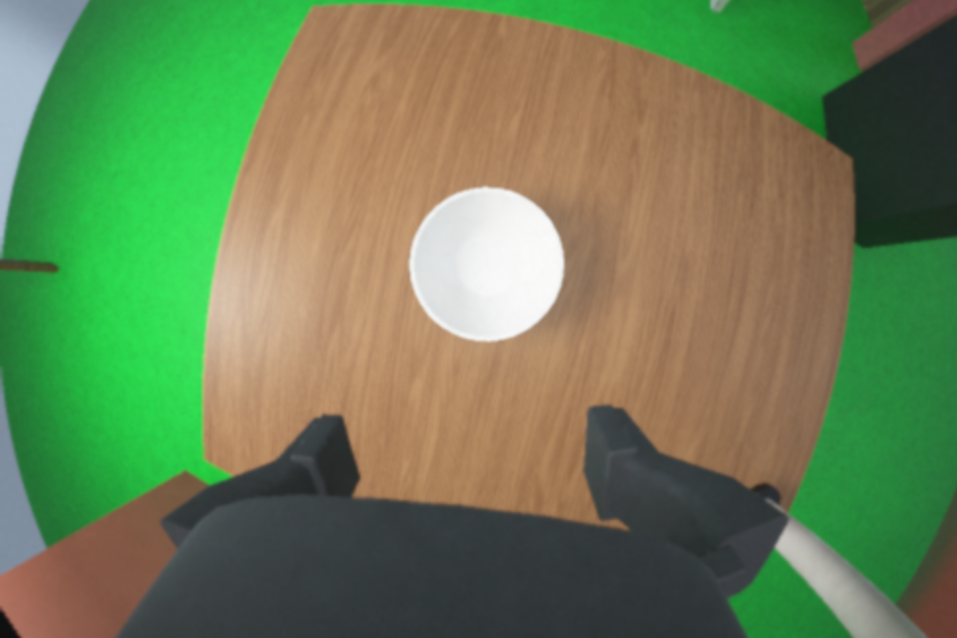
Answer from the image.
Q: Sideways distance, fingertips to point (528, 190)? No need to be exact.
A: right: 0.05 metres
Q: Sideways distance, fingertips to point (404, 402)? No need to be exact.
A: left: 0.10 metres
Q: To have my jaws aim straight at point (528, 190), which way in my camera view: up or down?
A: up
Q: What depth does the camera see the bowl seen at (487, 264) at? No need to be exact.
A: about 0.42 metres
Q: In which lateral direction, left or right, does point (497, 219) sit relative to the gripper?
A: right
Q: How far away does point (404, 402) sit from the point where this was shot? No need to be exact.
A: about 0.42 metres
